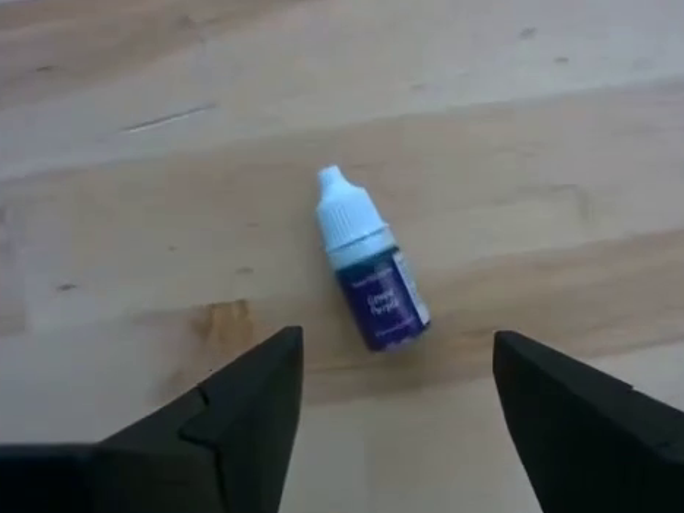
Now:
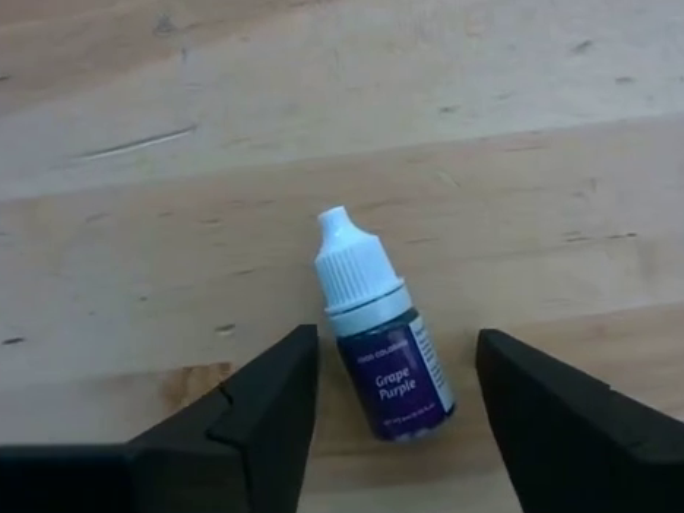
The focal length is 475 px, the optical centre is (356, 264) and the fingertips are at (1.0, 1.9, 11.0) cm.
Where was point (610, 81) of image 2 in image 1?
[550, 61]
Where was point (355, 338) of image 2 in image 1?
[349, 269]
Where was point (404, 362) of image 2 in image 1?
[390, 285]
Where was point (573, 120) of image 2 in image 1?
[520, 94]
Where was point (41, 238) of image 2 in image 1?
[86, 202]
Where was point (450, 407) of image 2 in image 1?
[428, 320]
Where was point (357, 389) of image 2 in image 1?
[352, 309]
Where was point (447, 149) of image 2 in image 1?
[420, 119]
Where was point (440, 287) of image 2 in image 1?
[416, 230]
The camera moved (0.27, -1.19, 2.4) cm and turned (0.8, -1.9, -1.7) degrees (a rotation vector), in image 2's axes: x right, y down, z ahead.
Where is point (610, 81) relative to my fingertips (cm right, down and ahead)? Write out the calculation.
Same point in image 1: (550, 61)
Lens distortion: small
Without the rotation = (550, 61) rotated by (-0.8, 1.9, 1.7) degrees = (573, 72)
Parallax in x = 573 - 610 = -37 px
Pixels from centre = 573 - 356 = 217 px
Depth = (focal length × move right - pixels from centre × move ahead) / parallax = (475 × 0.27 - 217 × 2.4) / (-37) = (128.25 - 520.8) / (-37) = -392.55 / (-37) = 10.6 cm
Right of the camera = (x - centre x) × depth / focal length = (610 - 356) × 10.6 / 475 = 5.7 cm
Down from the camera = (y - centre y) × depth / focal length = (81 - 264) × 10.6 / 475 = -4.1 cm
Offset = (right, down, depth) - fingertips = (5.7, -4.1, 10.6) - (1.0, 1.9, 11.0) = (4.7, -6.0, -0.4) cm
Between the fingers? no
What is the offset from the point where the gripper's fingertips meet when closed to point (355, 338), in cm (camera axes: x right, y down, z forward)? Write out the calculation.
Same point in image 1: (349, 269)
Lens distortion: small
Without the rotation = (349, 269) rotated by (-0.8, 1.9, 1.7) degrees = (365, 276)
Parallax in y = 276 - 338 = -62 px
Pixels from centre = 276 - 264 = 12 px
Depth = (focal length × move down - pixels from centre × move ahead) / parallax = (475 × (-1.19) - 12 × 2.4) / (-62) = (-565.25 - 28.8) / (-62) = -594.05 / (-62) = 9.6 cm
Right of the camera = (x - centre x) × depth / focal length = (355 - 356) × 9.6 / 475 = 0.0 cm
Down from the camera = (y - centre y) × depth / focal length = (338 - 264) × 9.6 / 475 = 1.5 cm
Offset = (right, down, depth) - fingertips = (0.0, 1.5, 9.6) - (1.0, 1.9, 11.0) = (-1.0, -0.4, -1.4) cm
Between the fingers? yes
